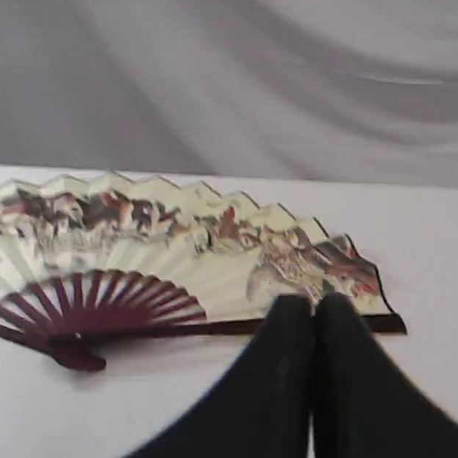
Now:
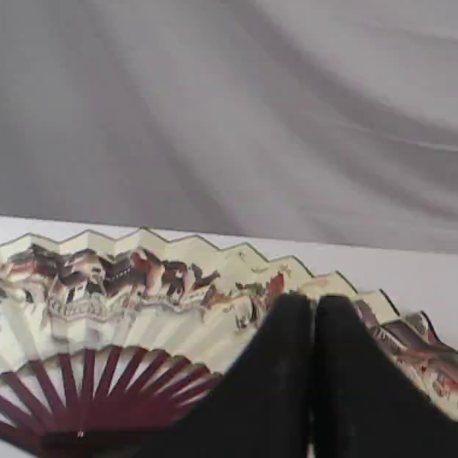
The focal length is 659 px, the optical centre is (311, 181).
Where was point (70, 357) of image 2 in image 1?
[61, 280]
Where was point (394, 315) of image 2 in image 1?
[324, 237]
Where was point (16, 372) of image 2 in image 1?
[19, 292]
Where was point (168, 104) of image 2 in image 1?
[124, 44]
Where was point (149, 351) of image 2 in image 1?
[125, 273]
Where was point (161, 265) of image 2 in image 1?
[129, 203]
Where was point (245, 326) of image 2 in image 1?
[203, 251]
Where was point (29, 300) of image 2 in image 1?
[21, 236]
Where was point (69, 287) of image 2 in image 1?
[53, 224]
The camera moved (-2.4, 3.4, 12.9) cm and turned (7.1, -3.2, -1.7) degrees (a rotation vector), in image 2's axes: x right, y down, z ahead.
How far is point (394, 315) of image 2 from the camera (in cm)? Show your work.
Match in image 1: (324, 237)
Lens distortion: small
Without the rotation = (324, 237) rotated by (-7.1, 3.2, 1.7) degrees = (359, 322)
Parallax in x = 359 − 394 = -35 px
Pixels from centre = 359 − 311 = 48 px
Depth = (focal length × move right − pixels from centre × move ahead) ÷ parallax = (659 × (-2.4) − 48 × 12.9) ÷ (-35) = (-1581.6 − 619.2) ÷ (-35) = -2200.8 ÷ (-35) = 62.9 cm
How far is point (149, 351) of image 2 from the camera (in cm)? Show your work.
Match in image 1: (125, 273)
Lens distortion: small
Without the rotation = (125, 273) rotated by (-7.1, 3.2, 1.7) degrees = (156, 351)
Parallax in x = 156 − 149 = 7 px, too small to triangulate
Depth ≈ 54.4 cm
